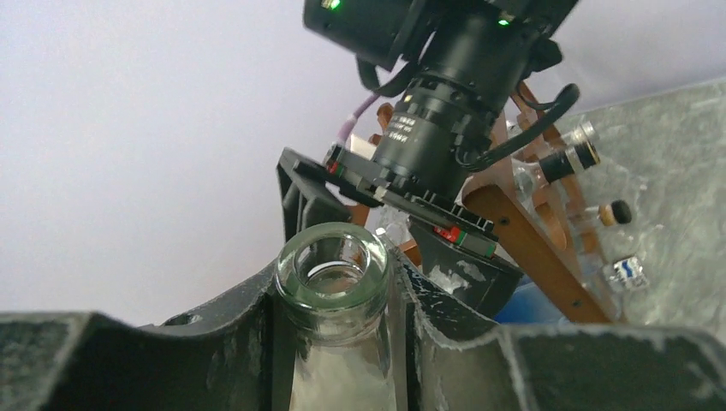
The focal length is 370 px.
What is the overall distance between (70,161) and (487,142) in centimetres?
61.7

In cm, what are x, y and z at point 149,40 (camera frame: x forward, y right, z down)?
(59.4, -34.5, -27.1)

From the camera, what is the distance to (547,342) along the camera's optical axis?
0.033 m

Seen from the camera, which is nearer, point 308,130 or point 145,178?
point 145,178

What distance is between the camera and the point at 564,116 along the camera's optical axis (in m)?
0.738

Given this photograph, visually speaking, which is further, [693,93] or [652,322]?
[693,93]

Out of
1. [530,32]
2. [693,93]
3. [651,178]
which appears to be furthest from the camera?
[693,93]

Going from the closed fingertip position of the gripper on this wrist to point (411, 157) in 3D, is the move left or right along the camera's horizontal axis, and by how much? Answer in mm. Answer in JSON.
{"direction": "right", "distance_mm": 33}

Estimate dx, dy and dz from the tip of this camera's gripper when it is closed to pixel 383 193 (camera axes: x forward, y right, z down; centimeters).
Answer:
(2.7, 1.6, -2.4)

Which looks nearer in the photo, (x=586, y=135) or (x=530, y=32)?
(x=530, y=32)

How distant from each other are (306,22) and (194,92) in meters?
0.497

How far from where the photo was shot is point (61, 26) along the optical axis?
54.9cm

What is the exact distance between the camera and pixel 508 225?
0.275 metres

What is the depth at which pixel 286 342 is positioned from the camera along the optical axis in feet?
0.323

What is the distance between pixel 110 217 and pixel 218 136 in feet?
0.696

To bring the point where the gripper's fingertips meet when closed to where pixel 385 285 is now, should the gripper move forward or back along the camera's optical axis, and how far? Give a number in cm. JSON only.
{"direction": "back", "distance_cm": 4.4}

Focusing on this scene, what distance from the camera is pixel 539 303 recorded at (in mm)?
398

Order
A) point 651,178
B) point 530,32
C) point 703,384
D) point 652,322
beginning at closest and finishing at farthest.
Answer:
point 703,384
point 530,32
point 652,322
point 651,178

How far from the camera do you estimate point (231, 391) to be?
0.062 meters

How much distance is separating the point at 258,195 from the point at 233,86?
0.197 m

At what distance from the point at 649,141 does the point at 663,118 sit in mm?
48

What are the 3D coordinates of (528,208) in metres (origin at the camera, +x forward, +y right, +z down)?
(0.413, 0.187, 0.001)

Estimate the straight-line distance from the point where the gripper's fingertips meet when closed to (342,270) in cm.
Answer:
3.4

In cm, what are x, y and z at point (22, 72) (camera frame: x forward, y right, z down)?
(53.3, -49.4, -19.7)

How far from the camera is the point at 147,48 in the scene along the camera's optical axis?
0.593 m

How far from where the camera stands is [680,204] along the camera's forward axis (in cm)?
43.5

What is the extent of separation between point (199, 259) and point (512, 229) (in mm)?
528
